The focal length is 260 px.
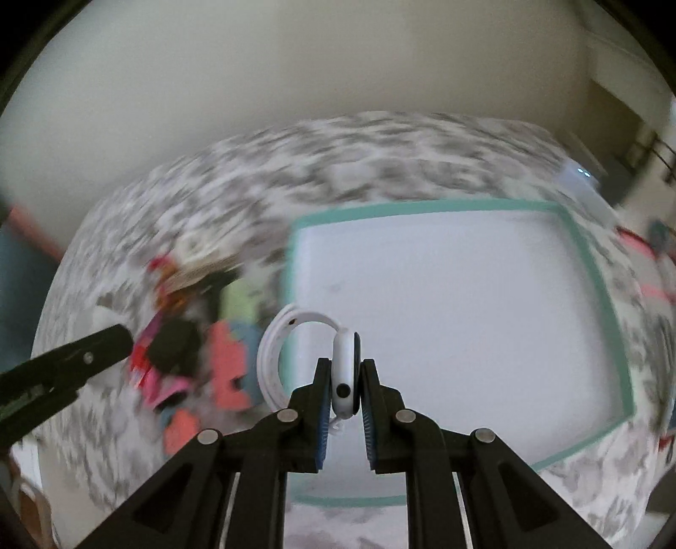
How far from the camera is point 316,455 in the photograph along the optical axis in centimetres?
6.4

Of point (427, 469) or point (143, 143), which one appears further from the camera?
point (143, 143)

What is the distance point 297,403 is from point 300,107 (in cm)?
51.4

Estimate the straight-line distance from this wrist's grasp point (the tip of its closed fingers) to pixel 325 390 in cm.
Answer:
3.7

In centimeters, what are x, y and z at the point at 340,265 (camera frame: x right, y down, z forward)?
(-0.2, -3.0, 23.8)

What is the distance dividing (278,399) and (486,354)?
16.0 centimetres

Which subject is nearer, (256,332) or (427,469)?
(427,469)

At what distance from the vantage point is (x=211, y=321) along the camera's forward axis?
0.210m

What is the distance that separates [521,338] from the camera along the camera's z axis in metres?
0.180

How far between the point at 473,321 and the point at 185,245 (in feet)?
1.003

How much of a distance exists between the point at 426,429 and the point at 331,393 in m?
0.043

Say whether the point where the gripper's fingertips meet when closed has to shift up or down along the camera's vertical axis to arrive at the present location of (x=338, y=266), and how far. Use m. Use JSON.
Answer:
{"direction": "up", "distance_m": 0.065}

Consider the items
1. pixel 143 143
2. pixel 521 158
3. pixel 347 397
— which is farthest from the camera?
pixel 143 143

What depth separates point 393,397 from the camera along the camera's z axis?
91 millimetres

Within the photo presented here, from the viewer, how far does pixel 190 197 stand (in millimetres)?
347

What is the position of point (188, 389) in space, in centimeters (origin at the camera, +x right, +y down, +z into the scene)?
(-14.9, 8.8, 20.8)

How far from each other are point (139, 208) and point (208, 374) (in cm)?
42.3

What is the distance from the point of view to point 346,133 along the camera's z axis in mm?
349

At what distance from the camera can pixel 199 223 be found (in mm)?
308

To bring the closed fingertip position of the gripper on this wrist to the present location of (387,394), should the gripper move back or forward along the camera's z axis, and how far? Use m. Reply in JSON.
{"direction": "back", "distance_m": 0.038}

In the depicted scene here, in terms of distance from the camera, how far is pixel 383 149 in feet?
1.033

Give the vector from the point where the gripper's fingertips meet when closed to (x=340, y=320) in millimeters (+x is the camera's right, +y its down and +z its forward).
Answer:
(-3, -18, 85)

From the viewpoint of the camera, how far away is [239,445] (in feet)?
0.216

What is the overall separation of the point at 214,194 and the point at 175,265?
144mm

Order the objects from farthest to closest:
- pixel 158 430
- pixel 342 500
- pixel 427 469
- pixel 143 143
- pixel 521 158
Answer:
pixel 143 143
pixel 521 158
pixel 158 430
pixel 342 500
pixel 427 469

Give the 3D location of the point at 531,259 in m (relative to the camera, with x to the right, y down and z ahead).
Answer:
(0.189, -0.038, 0.208)

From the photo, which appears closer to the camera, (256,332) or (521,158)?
(256,332)
